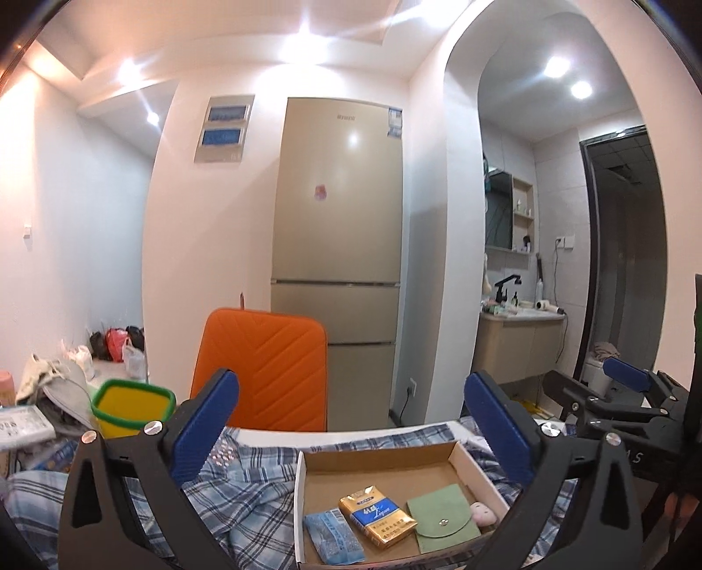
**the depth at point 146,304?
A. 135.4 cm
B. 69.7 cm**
A.

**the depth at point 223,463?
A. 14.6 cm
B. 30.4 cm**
B.

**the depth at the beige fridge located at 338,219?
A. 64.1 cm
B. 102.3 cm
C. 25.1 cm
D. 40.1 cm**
B.

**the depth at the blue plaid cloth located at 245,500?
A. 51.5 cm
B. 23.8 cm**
B.

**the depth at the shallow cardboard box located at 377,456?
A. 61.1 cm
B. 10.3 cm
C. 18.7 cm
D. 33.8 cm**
D.

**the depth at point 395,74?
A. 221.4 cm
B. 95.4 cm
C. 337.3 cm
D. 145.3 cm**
D.

